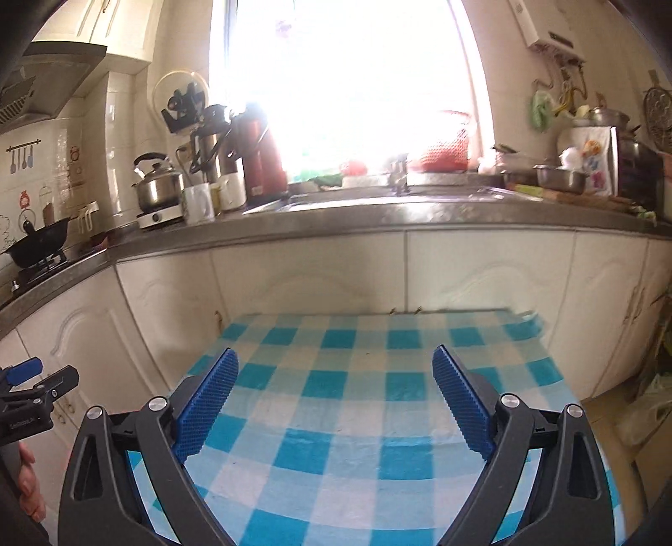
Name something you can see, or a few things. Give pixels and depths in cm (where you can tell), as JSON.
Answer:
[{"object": "bag", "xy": [647, 416]}, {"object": "steel counter", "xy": [378, 214], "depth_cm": 41.6}, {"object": "sink tap", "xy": [399, 172], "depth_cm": 74.2}]

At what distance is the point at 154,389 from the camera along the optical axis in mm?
695

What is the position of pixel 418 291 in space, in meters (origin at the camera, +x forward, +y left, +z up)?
(0.484, -0.155, -0.025)

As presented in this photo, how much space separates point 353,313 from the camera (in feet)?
1.71

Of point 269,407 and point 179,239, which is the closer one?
point 269,407

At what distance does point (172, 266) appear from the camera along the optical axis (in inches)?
21.32

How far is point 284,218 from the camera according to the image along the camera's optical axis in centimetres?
44.0

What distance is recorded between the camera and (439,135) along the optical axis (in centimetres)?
75.0

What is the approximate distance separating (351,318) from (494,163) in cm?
83.1

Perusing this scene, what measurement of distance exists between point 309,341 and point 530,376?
0.37 meters

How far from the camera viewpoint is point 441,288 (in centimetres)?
47.5

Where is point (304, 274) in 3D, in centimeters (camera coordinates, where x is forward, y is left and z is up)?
(50.2, 6.4, 0.7)

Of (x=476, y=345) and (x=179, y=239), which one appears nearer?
(x=476, y=345)

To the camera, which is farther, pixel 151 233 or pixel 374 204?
pixel 151 233

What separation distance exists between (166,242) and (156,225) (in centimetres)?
35.0

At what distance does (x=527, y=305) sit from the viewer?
46.0 cm

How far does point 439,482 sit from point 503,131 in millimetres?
1097

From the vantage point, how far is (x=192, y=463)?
0.677 ft
